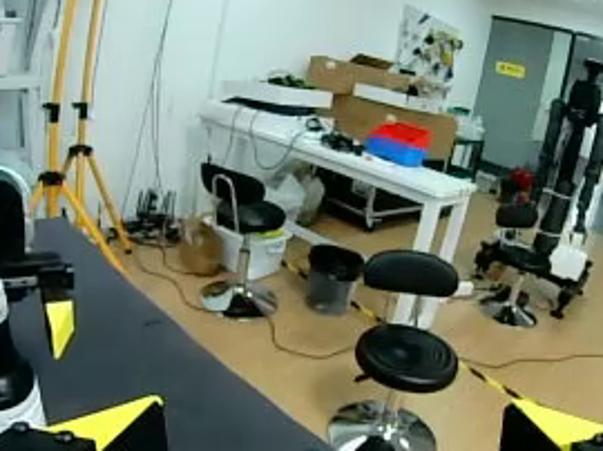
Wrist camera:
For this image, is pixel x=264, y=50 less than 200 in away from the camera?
Yes
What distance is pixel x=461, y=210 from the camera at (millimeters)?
2004 mm
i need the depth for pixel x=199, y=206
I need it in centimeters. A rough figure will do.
304 cm
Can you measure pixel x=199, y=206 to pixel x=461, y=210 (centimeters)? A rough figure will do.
172 cm
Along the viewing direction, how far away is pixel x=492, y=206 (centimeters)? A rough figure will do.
446 cm
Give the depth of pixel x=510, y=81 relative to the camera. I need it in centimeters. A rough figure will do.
484 cm
